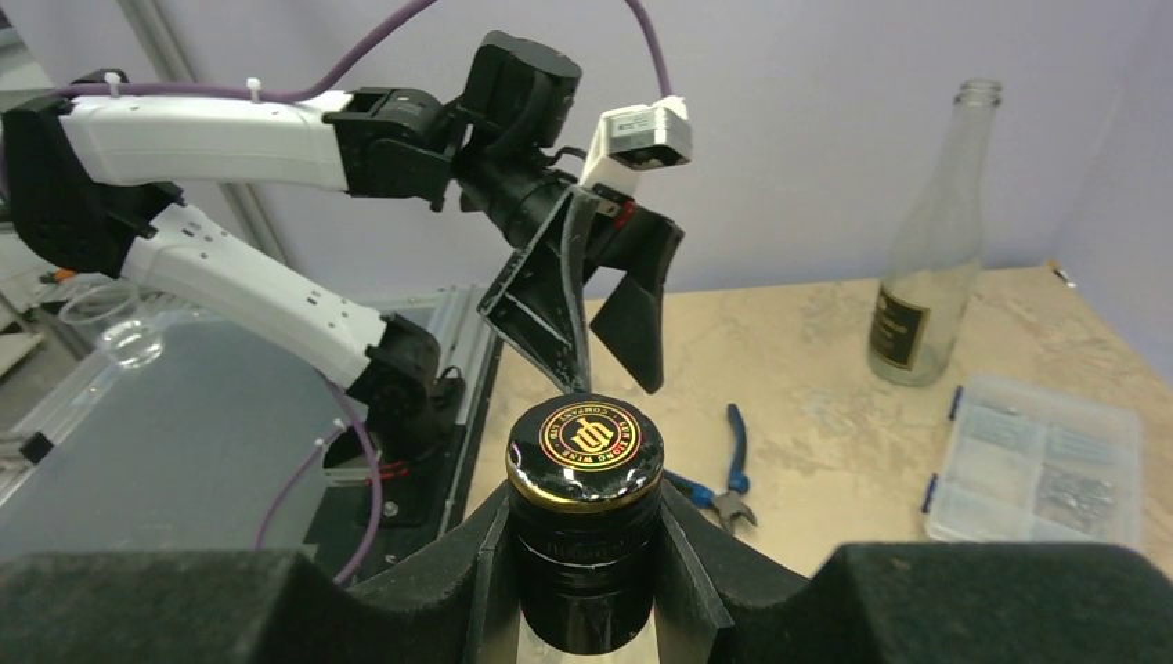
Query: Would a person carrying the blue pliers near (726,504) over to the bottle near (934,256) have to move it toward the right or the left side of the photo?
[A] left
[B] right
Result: [B]
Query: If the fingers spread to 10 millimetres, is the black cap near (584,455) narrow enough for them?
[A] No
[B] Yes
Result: [A]
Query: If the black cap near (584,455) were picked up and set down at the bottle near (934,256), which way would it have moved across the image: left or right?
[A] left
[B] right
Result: [B]
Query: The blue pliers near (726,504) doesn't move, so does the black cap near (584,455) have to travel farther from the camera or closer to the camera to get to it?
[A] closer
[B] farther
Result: [B]
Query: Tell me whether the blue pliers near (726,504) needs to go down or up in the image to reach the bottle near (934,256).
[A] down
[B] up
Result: [B]
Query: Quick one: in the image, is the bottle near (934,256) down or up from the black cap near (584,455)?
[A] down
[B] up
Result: [B]
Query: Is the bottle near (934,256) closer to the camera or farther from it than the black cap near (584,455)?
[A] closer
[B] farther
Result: [B]
